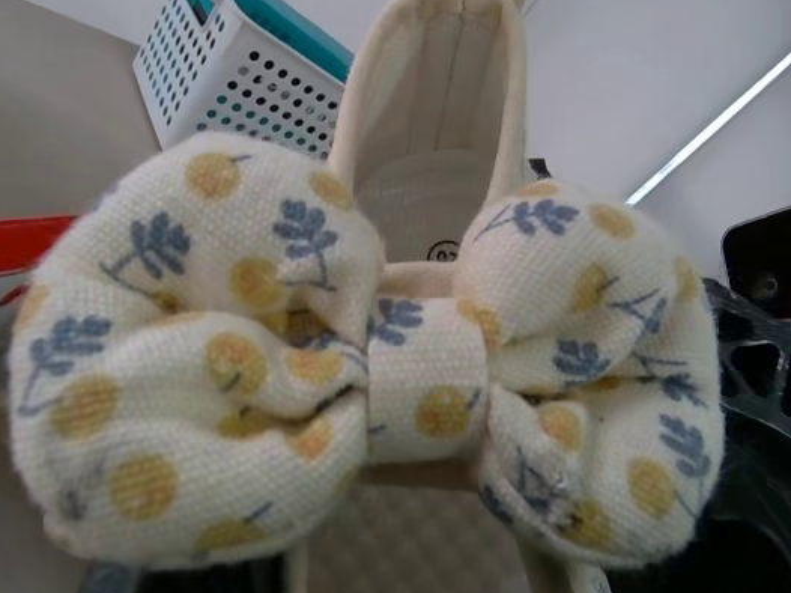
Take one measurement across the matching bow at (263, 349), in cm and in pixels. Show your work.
Physical span ≈ 6.9 cm
Edges: (11, 351), (714, 348)
Span in pixels = √((714 − 11)² + (351 − 348)²) = 703 px
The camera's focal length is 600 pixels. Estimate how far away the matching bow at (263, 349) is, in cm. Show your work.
Depth = focal length × physical span ÷ span in pixels = 600 × 6.9 ÷ 703 = 5.9 cm
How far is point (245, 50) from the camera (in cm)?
44.2
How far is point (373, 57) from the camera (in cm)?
10.7
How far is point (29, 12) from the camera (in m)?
0.527
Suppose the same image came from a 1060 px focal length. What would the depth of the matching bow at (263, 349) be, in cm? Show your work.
Depth = focal length × physical span ÷ span in pixels = 1060 × 6.9 ÷ 703 = 10.4 cm
